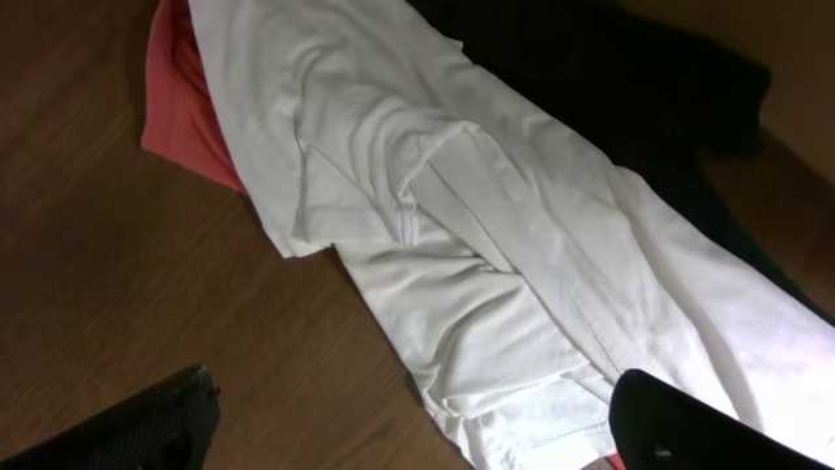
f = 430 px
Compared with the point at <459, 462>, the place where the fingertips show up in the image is higher.
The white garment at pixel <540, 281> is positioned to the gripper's right.
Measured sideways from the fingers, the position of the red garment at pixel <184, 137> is 0.158 m to the left.
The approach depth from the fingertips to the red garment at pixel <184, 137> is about 0.216 m.
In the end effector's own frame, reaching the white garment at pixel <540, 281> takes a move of 0.083 m to the right, 0.073 m down and 0.169 m forward.
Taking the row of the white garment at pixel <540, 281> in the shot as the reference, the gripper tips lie below it.
